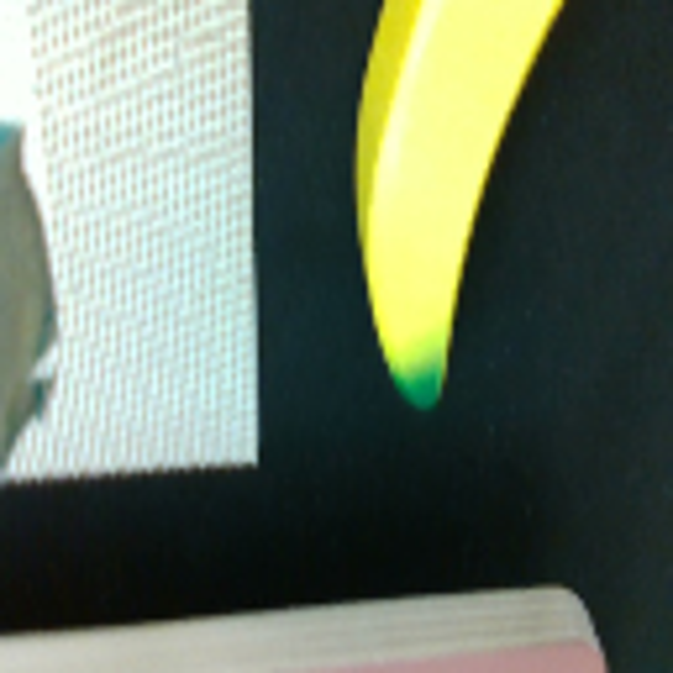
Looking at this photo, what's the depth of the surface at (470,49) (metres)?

0.110 metres.

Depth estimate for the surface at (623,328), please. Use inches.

5.6 inches.

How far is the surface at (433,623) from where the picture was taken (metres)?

0.137 metres.

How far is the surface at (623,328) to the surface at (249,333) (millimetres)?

82 millimetres.

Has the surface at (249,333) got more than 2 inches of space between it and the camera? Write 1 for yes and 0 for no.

1

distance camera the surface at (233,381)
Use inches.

5.6 inches.

